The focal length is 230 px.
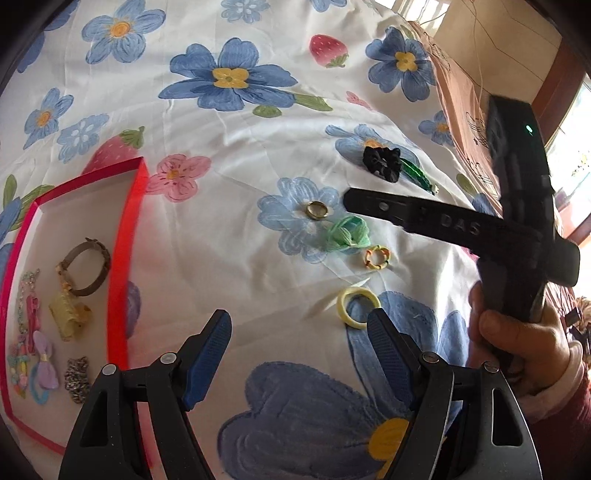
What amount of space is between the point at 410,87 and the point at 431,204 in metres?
0.664

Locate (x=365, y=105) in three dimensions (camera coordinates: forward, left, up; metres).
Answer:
(0.481, -0.171, 0.380)

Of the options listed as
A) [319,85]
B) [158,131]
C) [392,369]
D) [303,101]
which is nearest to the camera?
[392,369]

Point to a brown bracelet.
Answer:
(87, 268)

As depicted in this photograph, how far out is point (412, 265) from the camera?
22.0cm

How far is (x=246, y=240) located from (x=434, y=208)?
0.493 feet

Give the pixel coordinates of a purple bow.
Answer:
(44, 364)

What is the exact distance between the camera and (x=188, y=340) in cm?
8.3

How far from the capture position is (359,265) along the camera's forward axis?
20.6 centimetres

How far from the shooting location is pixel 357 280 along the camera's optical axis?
19.5cm

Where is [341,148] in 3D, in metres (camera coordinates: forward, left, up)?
(0.300, -0.061, 0.150)

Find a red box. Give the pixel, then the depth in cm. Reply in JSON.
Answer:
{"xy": [126, 236], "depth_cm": 15.0}

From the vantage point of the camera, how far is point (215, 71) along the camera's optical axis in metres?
0.336

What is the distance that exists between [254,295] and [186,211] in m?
0.109

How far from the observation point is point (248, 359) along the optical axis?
0.137m

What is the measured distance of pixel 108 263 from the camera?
0.474 ft

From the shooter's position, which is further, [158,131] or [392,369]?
[158,131]

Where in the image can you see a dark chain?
[77, 379]

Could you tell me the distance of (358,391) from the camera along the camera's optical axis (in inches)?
5.19

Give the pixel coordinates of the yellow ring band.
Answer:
(358, 308)

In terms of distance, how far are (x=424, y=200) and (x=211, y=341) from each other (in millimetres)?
120

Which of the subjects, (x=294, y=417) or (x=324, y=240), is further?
(x=324, y=240)
